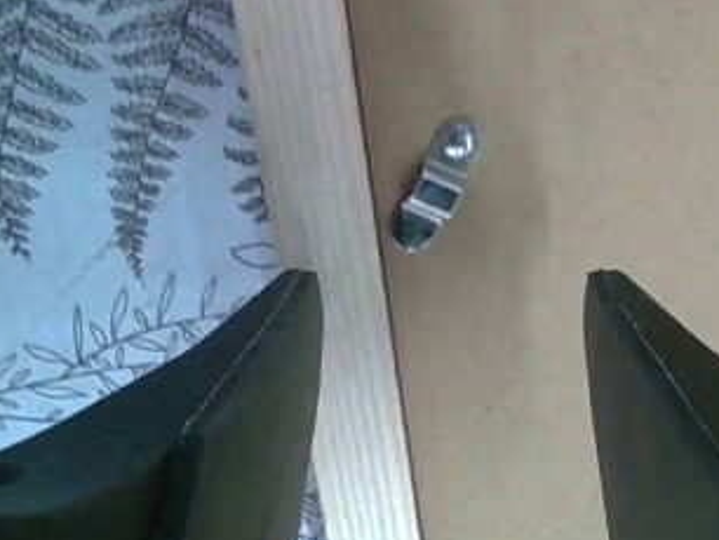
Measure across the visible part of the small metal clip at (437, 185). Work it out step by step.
True size: about 2.5 cm
Edge pixels: (404, 250), (471, 121)
Apparent size = sqrt((471 - 404)^2 + (250 - 121)^2) = 145 px
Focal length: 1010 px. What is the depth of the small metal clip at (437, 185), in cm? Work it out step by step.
Distance from the camera = focal length * true size / apparent size = 1010 * 2.5 / 145 = 17.4 cm
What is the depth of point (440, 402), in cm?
18.5
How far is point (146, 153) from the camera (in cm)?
16.2
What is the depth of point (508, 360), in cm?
18.6
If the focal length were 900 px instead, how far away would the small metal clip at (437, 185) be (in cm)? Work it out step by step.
Distance from the camera = focal length * true size / apparent size = 900 * 2.5 / 145 = 15.5 cm
